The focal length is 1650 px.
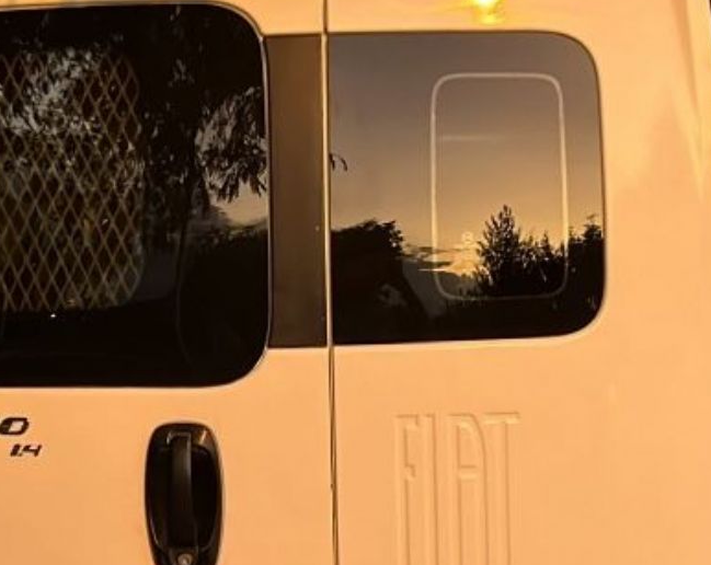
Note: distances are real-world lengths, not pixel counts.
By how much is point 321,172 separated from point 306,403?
0.37 metres

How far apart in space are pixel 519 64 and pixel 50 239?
809 millimetres

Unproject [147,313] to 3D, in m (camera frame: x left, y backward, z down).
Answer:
(0.34, -2.68, 0.05)

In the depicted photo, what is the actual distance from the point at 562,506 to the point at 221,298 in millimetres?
640

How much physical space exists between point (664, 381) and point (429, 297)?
0.40 meters

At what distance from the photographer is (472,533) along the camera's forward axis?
264 centimetres

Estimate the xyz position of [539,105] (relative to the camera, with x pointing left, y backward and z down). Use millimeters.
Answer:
(-291, -2645, -279)

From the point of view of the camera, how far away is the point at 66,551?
8.71 ft

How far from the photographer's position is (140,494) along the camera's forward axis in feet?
8.66

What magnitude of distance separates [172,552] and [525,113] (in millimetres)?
903

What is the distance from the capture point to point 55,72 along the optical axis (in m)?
2.70

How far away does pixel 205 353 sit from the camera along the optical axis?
265 cm

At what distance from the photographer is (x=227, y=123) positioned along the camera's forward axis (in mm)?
2666

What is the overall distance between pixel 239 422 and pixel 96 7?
27.8 inches

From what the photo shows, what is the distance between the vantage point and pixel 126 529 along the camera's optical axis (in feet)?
8.70

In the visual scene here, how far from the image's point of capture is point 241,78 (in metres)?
2.66

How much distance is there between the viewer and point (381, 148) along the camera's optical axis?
2.65 meters

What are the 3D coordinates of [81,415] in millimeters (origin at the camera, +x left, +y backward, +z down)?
(441, -2642, 214)
